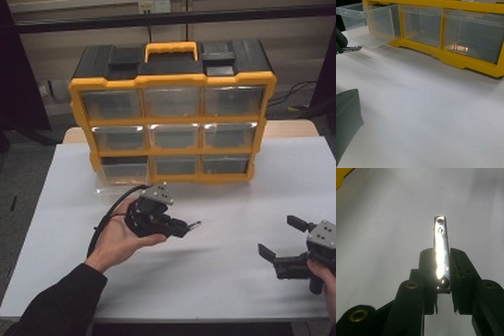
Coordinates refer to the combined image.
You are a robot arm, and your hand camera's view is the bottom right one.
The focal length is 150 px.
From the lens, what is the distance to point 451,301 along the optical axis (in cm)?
17.2

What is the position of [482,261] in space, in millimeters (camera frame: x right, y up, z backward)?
(84, -13, -201)

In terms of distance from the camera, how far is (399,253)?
0.192m

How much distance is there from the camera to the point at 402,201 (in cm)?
23.2

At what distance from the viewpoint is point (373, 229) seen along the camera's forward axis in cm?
20.3

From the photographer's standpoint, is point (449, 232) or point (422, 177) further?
point (422, 177)

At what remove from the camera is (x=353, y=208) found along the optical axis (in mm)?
215

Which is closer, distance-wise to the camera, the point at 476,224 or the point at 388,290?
the point at 388,290

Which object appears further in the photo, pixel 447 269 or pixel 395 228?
pixel 395 228

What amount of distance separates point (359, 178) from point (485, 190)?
215 mm

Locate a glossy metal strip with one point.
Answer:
(441, 250)

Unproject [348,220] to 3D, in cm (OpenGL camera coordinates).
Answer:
(-9.4, 4.1, -20.4)

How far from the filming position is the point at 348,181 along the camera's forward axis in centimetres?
23.7

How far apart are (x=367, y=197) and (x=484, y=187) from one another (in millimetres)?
204

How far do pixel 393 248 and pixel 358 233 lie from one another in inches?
1.95

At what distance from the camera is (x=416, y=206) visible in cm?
23.1

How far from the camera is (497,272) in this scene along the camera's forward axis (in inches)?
7.71

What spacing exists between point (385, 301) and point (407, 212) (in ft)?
0.417
